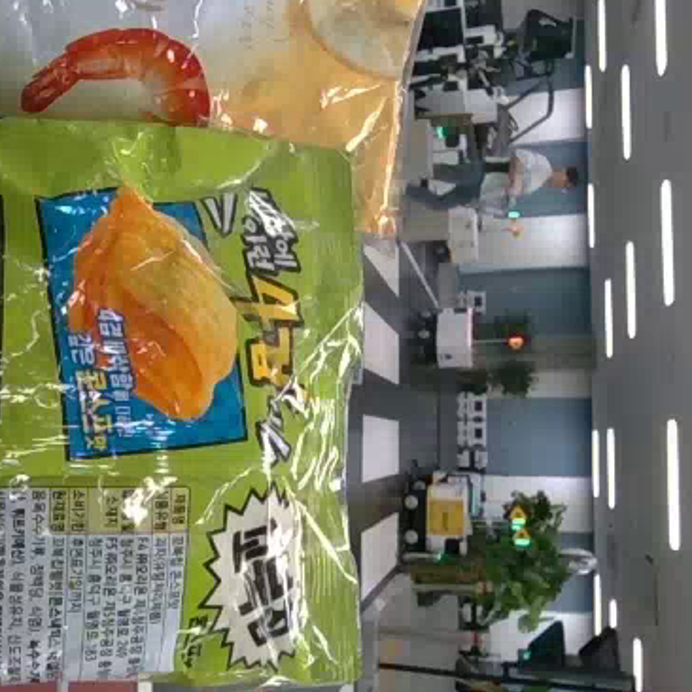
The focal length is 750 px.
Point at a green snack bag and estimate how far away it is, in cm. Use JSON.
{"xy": [84, 382], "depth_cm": 19.3}
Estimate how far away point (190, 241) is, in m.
0.206
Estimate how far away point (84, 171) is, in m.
0.199
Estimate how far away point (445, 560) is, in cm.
710.2
